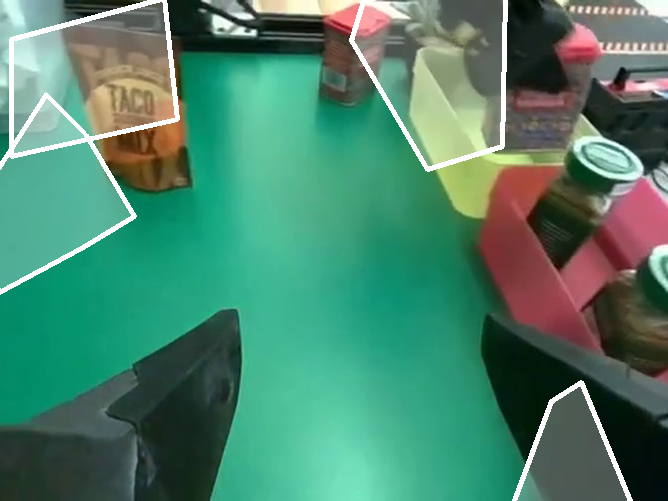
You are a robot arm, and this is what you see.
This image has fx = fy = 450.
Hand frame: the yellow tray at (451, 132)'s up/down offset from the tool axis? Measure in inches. up by 0.6
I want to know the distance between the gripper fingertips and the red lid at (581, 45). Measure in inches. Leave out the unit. 12.0
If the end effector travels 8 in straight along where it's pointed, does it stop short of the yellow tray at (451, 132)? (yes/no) yes
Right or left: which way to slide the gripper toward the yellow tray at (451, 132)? right
